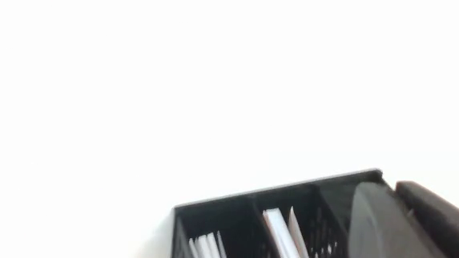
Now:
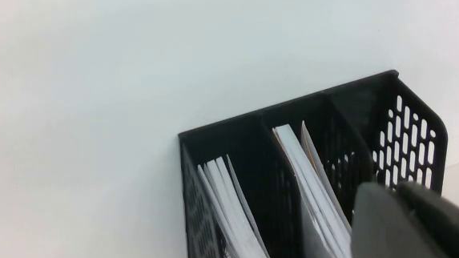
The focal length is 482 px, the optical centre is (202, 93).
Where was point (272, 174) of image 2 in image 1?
[259, 256]
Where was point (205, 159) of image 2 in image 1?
[197, 233]
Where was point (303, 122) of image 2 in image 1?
[291, 208]
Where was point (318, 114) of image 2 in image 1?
[306, 203]
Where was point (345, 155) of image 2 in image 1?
[329, 245]
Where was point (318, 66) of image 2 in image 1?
[309, 158]
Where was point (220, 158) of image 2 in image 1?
[211, 233]
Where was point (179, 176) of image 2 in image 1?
[169, 249]
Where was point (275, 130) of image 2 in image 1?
[265, 212]
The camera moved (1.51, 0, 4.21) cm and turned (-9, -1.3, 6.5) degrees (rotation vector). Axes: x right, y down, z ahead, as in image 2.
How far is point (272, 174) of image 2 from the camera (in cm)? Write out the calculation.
Same point in image 1: (259, 256)
Lens distortion: small
Without the rotation = (259, 256) rotated by (9, 1.3, -6.5) degrees = (281, 168)
Disparity in x = 281 - 272 = 9 px, too small to triangulate
Depth by eye ~ 46.0 cm
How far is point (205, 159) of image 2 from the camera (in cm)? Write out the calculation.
Same point in image 1: (197, 233)
Lens distortion: small
Without the rotation = (197, 233) rotated by (9, 1.3, -6.5) degrees = (219, 153)
Disparity in x = 219 - 205 = 14 px
Pixels from centre = 219 - 202 = 17 px
Depth = (focal length * move right - pixels from centre * move ahead) / disparity = (482 * 1.51 - 17 * 4.21) / 14 = (727.82 - 71.57) / 14 = 656.25 / 14 = 46.9 cm
